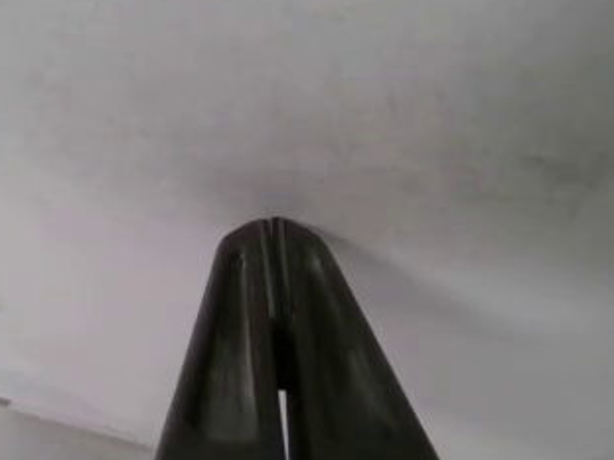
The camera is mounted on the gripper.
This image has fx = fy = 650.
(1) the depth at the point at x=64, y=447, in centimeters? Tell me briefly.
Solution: Relative to the camera, the point at x=64, y=447 sits at a depth of 84.0 cm.
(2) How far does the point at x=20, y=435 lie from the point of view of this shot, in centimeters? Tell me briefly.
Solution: The z-distance from the camera to the point at x=20, y=435 is 84.4 cm.
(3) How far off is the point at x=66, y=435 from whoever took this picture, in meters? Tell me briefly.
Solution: The distance between the lens and the point at x=66, y=435 is 0.841 m.
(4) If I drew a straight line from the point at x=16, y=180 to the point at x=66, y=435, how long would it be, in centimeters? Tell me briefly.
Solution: The distance of the point at x=16, y=180 from the point at x=66, y=435 is about 78.2 cm.
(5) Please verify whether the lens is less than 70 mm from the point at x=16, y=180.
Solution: no
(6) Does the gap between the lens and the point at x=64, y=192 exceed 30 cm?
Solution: no
